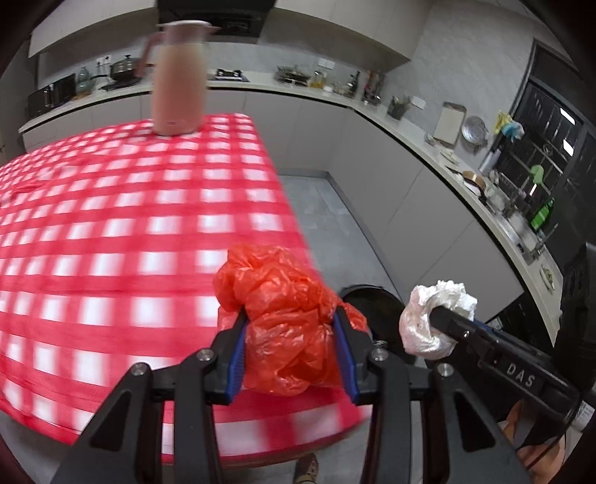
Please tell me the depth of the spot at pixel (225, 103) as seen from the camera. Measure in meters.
Looks like 1.330 meters.
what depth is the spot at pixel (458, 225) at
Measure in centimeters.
I'd say 92.0 centimeters.
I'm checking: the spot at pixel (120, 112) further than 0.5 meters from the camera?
yes
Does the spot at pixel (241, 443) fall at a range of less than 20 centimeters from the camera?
yes
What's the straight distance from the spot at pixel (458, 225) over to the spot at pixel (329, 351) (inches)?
Somewhere around 46.7 inches.
